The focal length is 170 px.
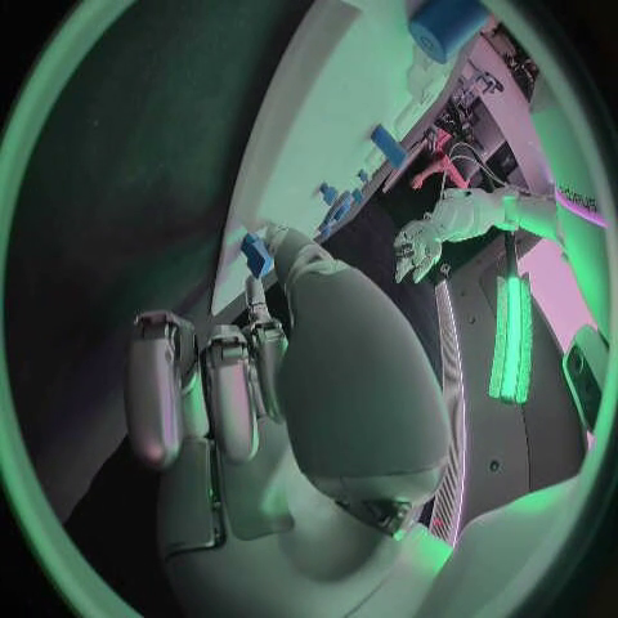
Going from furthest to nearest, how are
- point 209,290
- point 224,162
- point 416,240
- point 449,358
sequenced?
point 449,358
point 416,240
point 209,290
point 224,162

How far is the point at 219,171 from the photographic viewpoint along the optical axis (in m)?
0.070

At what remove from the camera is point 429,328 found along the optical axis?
5.153 feet

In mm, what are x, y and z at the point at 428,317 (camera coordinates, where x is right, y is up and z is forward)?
(1399, -76, 1669)

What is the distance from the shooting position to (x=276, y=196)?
94 mm

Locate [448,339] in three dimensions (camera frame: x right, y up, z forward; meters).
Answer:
(1.625, -0.272, 1.546)

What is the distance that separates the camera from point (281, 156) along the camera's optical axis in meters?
0.070

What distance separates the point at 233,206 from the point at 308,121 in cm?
5.6

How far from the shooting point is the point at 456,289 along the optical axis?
184.0 centimetres

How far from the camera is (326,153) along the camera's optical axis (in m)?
0.100

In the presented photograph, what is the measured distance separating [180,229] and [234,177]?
0.120 ft

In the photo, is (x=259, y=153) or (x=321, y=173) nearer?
(x=259, y=153)

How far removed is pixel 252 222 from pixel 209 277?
64mm

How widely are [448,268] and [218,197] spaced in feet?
10.090

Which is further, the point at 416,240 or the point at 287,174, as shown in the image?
the point at 416,240

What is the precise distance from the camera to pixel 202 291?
5.37 inches

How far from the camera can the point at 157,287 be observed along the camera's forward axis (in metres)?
0.083

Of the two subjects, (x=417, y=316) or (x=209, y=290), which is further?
(x=417, y=316)

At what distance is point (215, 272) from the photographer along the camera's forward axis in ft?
0.441

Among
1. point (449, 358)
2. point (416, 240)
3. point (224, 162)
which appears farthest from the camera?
point (449, 358)

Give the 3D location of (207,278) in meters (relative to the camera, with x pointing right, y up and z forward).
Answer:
(-0.079, 0.020, 0.131)

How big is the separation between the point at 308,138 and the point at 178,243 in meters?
0.082
